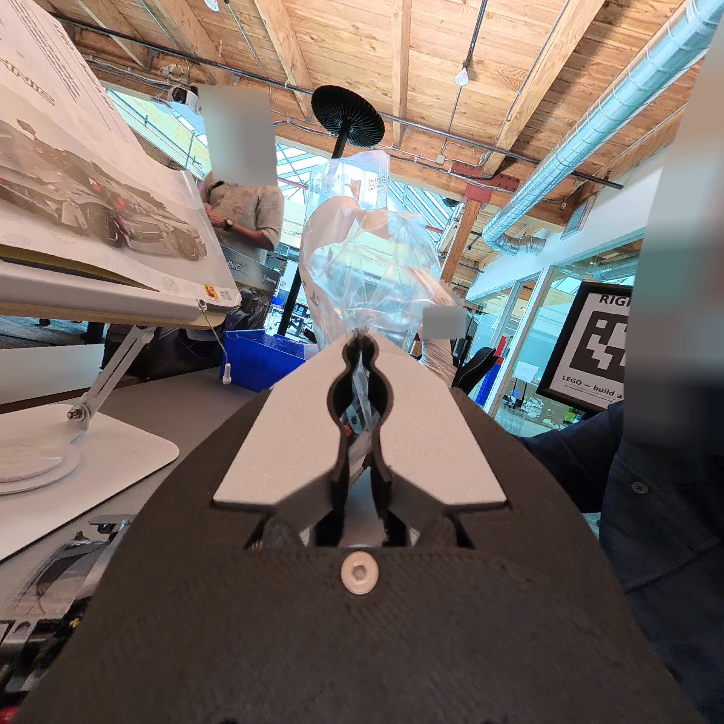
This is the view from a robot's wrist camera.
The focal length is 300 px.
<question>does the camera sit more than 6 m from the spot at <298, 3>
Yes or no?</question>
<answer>No.</answer>
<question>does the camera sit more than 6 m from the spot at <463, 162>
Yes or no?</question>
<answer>No.</answer>
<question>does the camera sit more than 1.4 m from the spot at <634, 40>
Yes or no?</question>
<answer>Yes.</answer>
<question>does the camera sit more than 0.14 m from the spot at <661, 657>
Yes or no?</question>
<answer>Yes.</answer>
